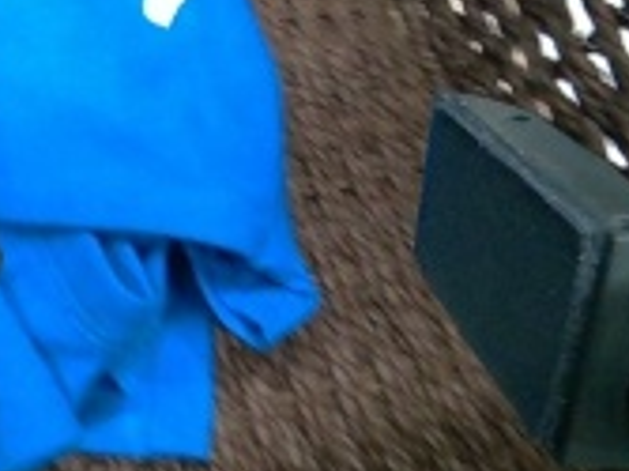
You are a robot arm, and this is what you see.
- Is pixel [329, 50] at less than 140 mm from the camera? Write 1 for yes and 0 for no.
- 0
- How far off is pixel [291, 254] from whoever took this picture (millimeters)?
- 200 mm
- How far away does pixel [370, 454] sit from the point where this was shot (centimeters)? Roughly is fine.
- 22 cm
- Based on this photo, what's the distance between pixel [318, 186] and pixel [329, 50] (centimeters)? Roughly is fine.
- 4 cm
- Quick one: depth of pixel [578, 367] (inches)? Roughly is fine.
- 3 in
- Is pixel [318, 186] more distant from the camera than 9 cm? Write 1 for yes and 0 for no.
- 1
